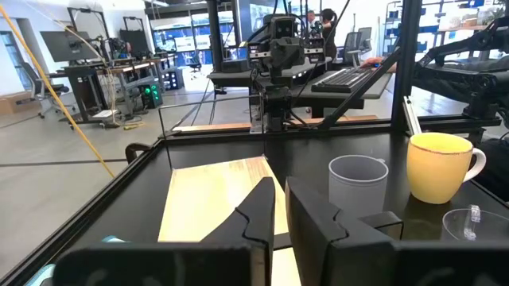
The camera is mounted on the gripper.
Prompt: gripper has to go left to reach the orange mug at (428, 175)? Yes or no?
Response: No.

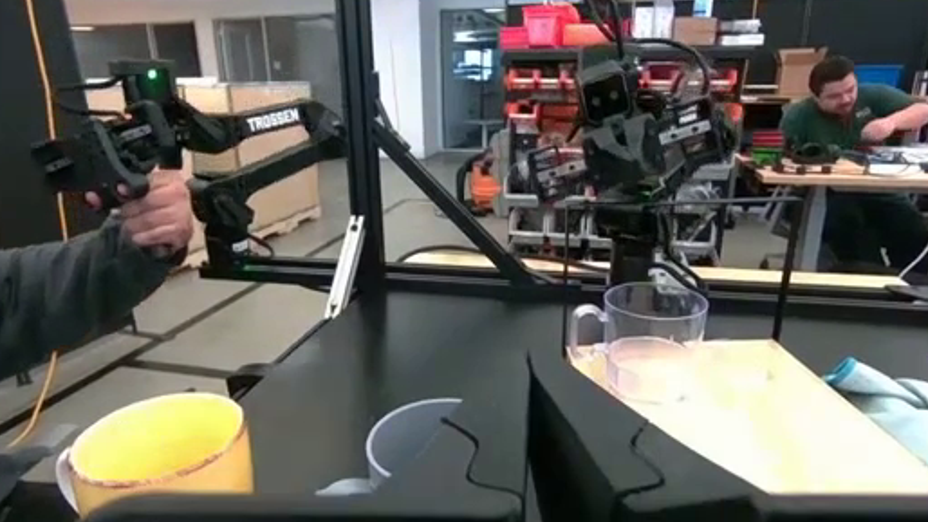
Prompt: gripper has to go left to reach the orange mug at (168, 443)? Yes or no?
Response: Yes.

